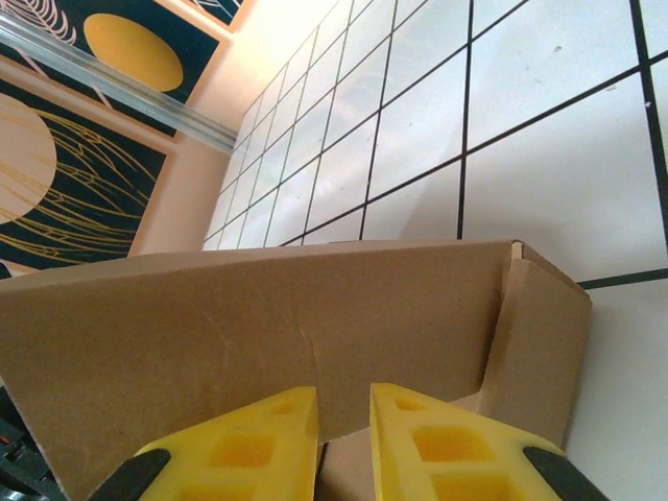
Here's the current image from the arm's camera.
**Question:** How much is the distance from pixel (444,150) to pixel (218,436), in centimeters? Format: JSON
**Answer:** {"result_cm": 25.4}

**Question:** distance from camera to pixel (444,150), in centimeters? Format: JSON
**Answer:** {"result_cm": 28.2}

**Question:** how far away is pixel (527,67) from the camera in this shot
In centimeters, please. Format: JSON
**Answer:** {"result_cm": 24.3}

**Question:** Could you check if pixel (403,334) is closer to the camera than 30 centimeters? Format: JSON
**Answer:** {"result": true}

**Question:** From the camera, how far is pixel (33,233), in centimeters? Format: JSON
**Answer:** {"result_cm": 71.1}

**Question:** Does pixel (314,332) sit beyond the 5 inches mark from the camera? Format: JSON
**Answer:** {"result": false}

